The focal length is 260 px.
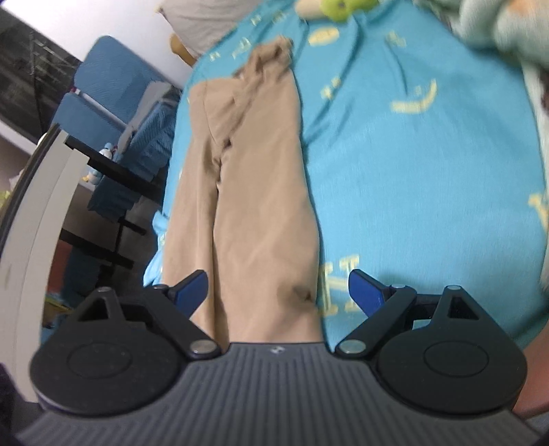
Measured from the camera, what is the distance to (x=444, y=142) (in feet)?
0.644

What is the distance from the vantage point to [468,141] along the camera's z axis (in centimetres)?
18.4

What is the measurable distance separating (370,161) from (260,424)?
234mm

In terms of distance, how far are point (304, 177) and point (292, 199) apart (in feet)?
0.093

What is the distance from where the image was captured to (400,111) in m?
0.230

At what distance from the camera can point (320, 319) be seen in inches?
7.80

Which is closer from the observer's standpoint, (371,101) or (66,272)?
(371,101)

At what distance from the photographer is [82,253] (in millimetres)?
1196

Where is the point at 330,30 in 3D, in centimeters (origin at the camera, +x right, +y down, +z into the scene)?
(10.4, -36.8, 41.4)

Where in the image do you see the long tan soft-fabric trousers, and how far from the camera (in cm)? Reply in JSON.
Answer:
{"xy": [260, 191], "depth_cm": 27.5}

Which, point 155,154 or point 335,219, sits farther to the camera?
point 155,154

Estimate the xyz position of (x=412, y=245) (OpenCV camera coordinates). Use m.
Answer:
(0.104, 0.026, 0.179)

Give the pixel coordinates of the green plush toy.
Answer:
(339, 6)

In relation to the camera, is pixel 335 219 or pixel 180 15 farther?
pixel 180 15

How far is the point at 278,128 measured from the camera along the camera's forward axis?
0.310 m

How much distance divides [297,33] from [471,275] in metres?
0.569

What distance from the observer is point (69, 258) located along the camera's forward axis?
44.47 inches

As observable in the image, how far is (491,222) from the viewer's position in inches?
5.74

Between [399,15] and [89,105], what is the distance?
1592 millimetres
